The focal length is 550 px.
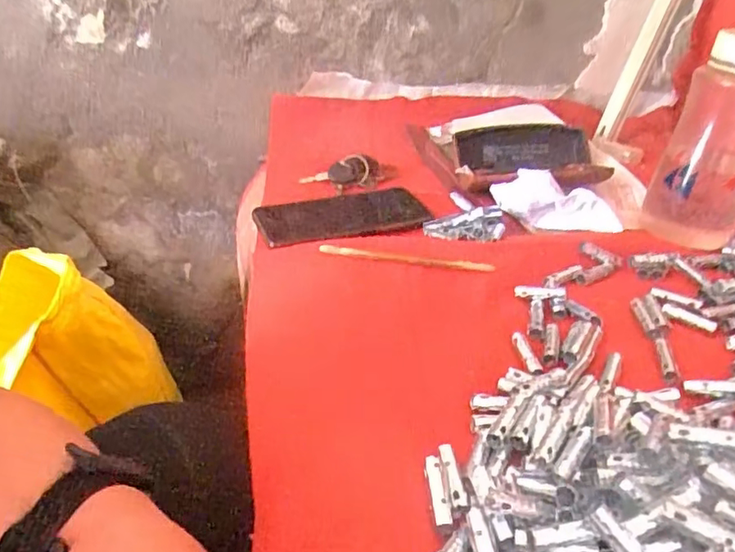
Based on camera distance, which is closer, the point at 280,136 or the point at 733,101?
the point at 733,101

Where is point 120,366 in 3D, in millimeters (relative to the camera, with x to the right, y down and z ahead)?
(-218, 80, 488)

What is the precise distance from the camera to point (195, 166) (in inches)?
29.14

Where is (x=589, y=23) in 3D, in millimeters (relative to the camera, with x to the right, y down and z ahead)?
(306, -348, 760)

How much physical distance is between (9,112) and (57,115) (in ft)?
0.171

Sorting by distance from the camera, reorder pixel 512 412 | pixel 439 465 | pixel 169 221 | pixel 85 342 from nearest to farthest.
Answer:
pixel 439 465
pixel 512 412
pixel 85 342
pixel 169 221

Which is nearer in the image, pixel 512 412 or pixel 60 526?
pixel 60 526

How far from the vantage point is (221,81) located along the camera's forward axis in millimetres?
707

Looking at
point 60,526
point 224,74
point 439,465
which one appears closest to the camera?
point 60,526

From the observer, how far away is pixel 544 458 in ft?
0.959

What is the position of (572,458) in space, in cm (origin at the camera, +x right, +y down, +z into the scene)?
(10.9, 9.7, 29.3)

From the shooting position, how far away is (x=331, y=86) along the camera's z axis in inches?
28.40

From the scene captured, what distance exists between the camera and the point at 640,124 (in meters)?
0.839

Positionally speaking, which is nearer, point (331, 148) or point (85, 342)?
point (85, 342)

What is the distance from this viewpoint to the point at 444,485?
29.3 centimetres

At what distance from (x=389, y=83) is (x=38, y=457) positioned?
0.614 m

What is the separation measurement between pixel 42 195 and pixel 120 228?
0.103 meters

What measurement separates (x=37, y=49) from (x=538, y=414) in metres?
0.661

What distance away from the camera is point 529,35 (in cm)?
75.9

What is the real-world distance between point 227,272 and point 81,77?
1.037 feet

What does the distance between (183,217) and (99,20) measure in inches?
10.31

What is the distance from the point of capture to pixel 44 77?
0.647 meters

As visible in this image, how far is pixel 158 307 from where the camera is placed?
2.763ft
